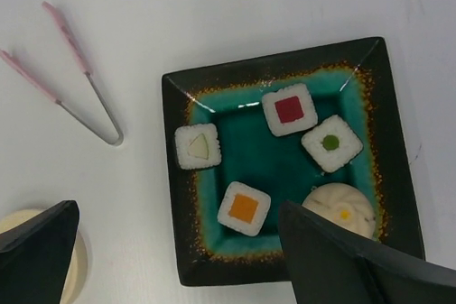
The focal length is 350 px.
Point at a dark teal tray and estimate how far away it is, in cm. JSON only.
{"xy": [346, 76], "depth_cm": 32.0}
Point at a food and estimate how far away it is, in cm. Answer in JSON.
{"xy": [244, 208], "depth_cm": 31.1}
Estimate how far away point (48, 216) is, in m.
0.123
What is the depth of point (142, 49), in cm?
38.0
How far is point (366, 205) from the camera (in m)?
0.286
